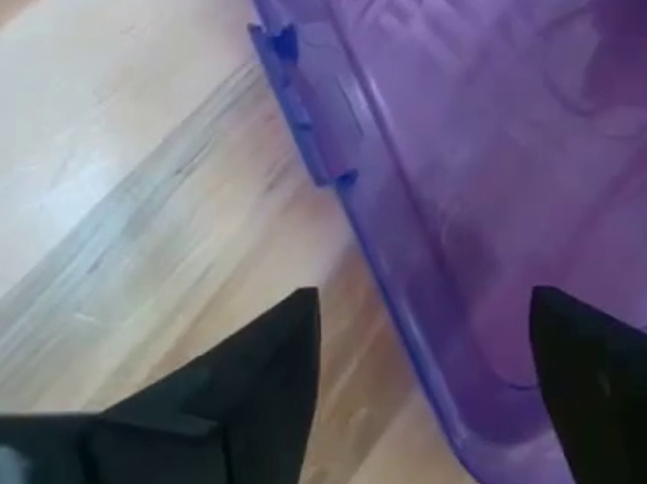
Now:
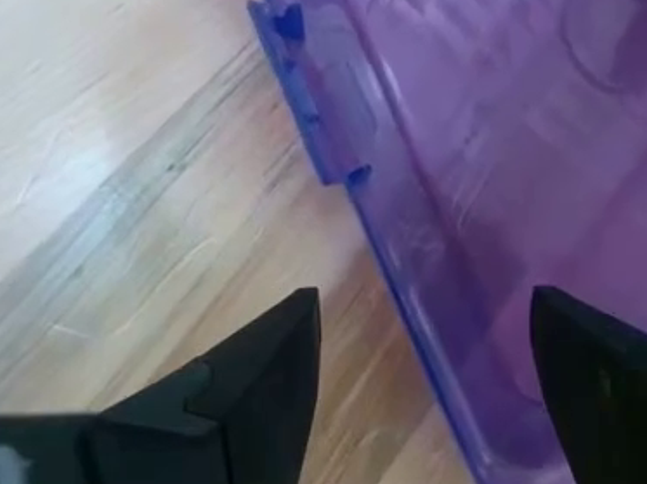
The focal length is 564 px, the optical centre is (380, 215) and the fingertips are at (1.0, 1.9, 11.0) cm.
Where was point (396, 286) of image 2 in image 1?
[384, 281]
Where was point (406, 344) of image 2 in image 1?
[392, 334]
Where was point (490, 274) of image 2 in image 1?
[469, 271]
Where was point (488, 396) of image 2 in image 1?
[465, 379]
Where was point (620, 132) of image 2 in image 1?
[592, 147]
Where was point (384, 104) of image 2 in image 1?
[370, 116]
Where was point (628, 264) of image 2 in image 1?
[598, 263]
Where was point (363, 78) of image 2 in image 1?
[351, 92]
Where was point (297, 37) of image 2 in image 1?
[292, 56]
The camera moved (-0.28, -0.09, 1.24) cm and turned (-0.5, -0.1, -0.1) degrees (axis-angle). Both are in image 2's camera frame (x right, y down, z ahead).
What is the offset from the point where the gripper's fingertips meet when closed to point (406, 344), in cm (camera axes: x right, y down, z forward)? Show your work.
In image 1: (392, 334)
Lens distortion: small
Corrected for the turn = (392, 334) rotated by (0.5, 0.1, 0.1) degrees = (393, 329)
Shift in y = 329 - 344 = -15 px
Pixels from centre = 329 - 215 = 114 px
Depth = (focal length * move down - pixels from centre * move ahead) / shift = (564 * (-0.09) - 114 * 1.24) / (-15) = (-50.76 - 141.36) / (-15) = -192.12 / (-15) = 12.8 cm
Right of the camera = (x - centre x) * depth / focal length = (406 - 380) * 12.8 / 564 = 0.6 cm
Down from the camera = (y - centre y) * depth / focal length = (344 - 215) * 12.8 / 564 = 2.9 cm
Offset = (right, down, depth) - fingertips = (0.6, 2.9, 12.8) - (1.0, 1.9, 11.0) = (-0.4, 1.0, 1.8) cm
Between the fingers? maybe
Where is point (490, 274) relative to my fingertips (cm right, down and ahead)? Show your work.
In image 1: (469, 271)
Lens distortion: small
Corrected for the turn = (469, 271) rotated by (0.5, 0.1, 0.1) degrees = (470, 266)
Shift in x = 470 - 490 = -20 px
Pixels from centre = 470 - 380 = 90 px
Depth = (focal length * move right - pixels from centre * move ahead) / shift = (564 * (-0.28) - 90 * 1.24) / (-20) = (-157.92 - 111.6) / (-20) = -269.52 / (-20) = 13.5 cm
Right of the camera = (x - centre x) * depth / focal length = (490 - 380) * 13.5 / 564 = 2.6 cm
Down from the camera = (y - centre y) * depth / focal length = (274 - 215) * 13.5 / 564 = 1.4 cm
Offset = (right, down, depth) - fingertips = (2.6, 1.4, 13.5) - (1.0, 1.9, 11.0) = (1.6, -0.5, 2.5) cm
Between the fingers? no
